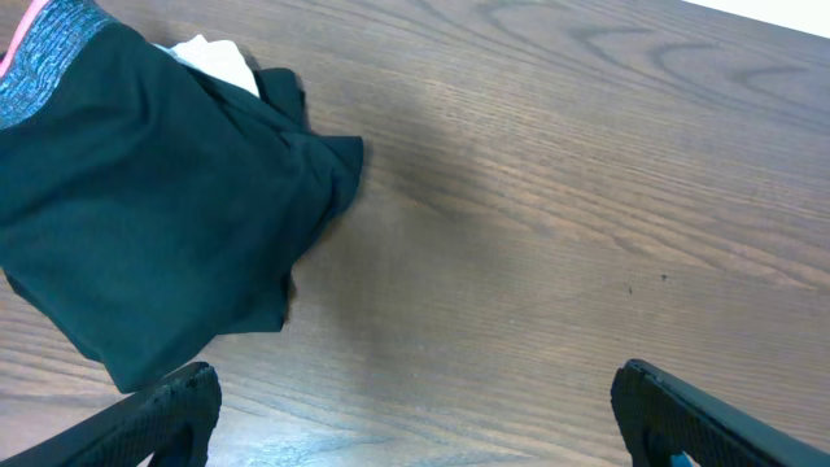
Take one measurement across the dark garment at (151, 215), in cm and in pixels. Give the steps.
True size: about 24.8 cm
Opposite edges: (52, 319), (289, 72)
Apparent size = sqrt((289 - 52)^2 + (319 - 72)^2) = 342 px
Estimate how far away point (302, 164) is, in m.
0.26
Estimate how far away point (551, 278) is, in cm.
36.3
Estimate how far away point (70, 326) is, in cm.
22.2
